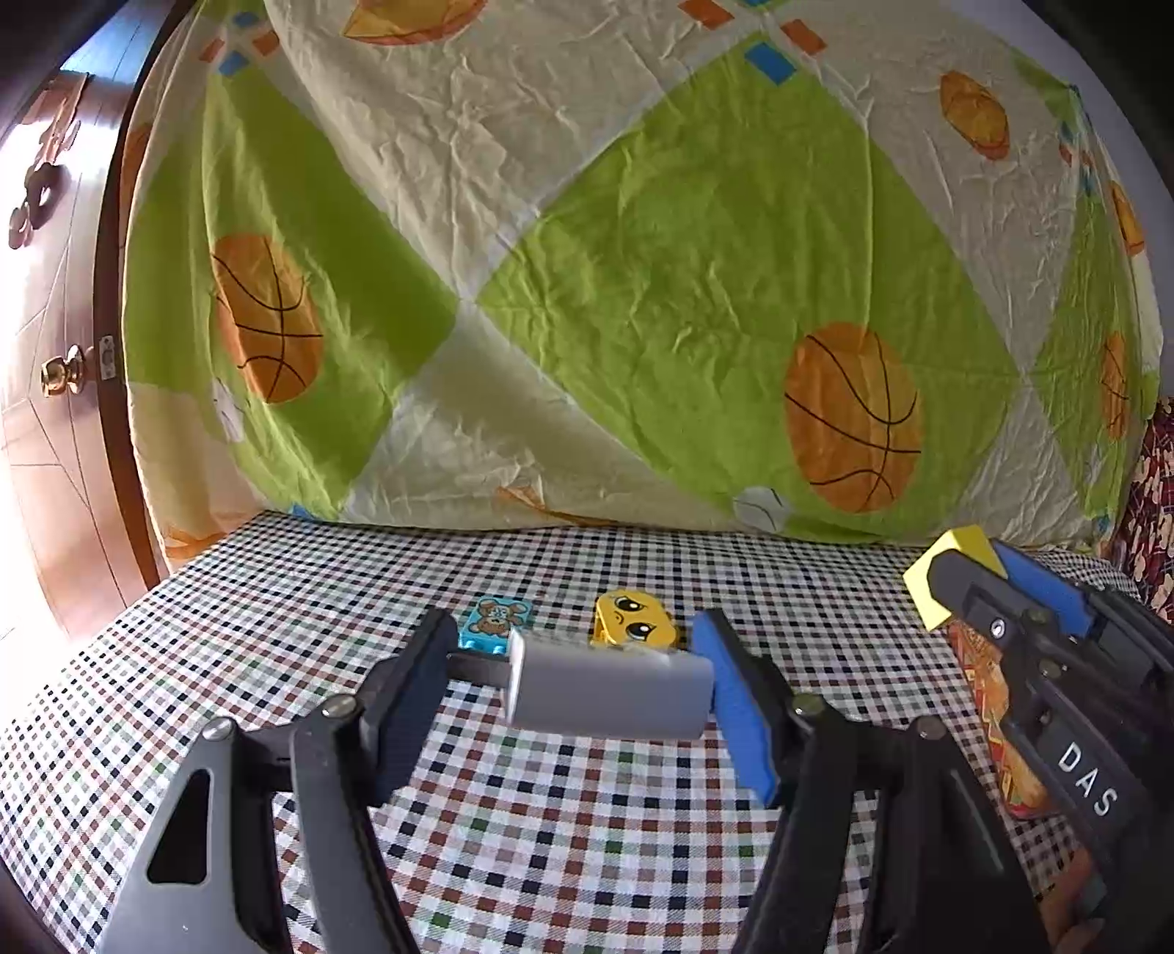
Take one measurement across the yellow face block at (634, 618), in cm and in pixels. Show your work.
Physical size ≈ 4.2 cm
Edge pixels: (595, 616), (669, 620)
Size in the image = √((669 - 595)² + (620 - 616)²) = 74 px
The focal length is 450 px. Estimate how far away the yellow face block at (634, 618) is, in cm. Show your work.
Distance from the camera = focal length · physical size / size in the image = 450 · 4.2 / 74 = 25.5 cm
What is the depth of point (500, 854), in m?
0.137
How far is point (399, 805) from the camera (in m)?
0.153
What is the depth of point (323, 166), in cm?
26.6
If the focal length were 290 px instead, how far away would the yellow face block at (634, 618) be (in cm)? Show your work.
Distance from the camera = focal length · physical size / size in the image = 290 · 4.2 / 74 = 16.5 cm
